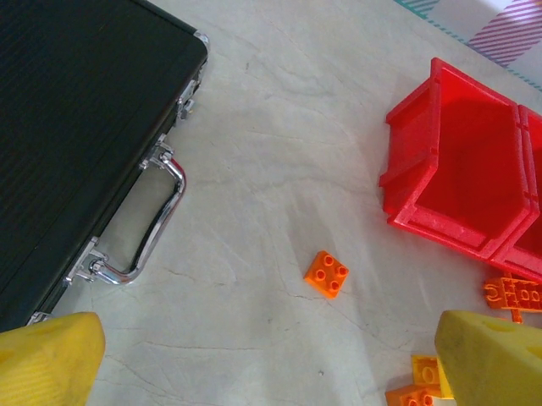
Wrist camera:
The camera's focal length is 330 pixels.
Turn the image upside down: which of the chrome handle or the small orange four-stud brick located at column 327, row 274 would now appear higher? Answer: the small orange four-stud brick
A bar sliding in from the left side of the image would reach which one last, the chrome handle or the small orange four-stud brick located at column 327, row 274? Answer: the small orange four-stud brick
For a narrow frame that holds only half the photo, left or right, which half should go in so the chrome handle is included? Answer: left
